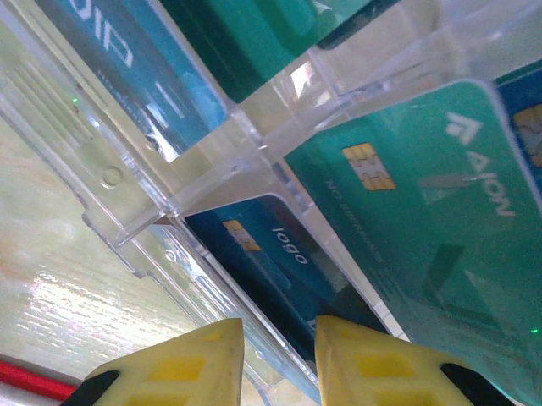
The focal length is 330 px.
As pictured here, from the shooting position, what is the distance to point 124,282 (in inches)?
5.21

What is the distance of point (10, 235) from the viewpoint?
0.12m

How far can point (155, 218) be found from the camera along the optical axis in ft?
0.41

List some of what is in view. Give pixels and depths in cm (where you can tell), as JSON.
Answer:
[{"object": "teal credit card", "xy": [423, 194], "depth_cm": 6.1}, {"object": "clear tray", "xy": [110, 182]}, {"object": "dark blue credit card", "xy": [262, 241], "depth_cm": 8.2}]

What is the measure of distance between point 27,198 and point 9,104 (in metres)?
0.03

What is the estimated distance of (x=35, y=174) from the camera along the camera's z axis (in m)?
0.12

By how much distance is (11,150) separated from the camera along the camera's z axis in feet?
0.38

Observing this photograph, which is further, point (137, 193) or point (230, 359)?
point (137, 193)

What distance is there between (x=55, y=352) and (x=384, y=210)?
141 millimetres

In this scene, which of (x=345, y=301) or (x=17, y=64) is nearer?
(x=345, y=301)

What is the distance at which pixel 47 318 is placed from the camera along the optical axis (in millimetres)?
129

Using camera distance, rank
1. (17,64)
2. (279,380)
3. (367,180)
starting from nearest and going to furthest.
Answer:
(367,180) → (17,64) → (279,380)

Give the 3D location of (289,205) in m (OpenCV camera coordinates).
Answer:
(0.003, 0.000, 0.069)

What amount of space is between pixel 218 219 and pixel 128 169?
0.06m

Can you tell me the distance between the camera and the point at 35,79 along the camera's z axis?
113mm

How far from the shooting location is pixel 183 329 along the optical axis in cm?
14.1

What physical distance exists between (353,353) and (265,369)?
97 mm

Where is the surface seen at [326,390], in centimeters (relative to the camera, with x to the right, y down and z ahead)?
(1.2, 4.4, 7.7)
